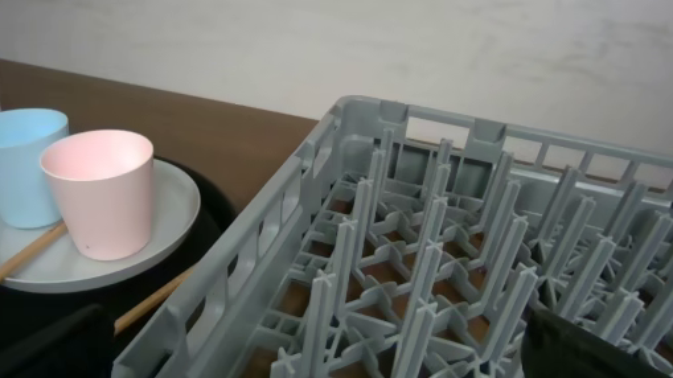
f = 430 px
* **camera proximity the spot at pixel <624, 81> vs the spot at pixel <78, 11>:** The spot at pixel <624, 81>
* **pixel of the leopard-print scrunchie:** Not in view
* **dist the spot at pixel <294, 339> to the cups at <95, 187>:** 0.165 m
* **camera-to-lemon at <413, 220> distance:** No lemon visible
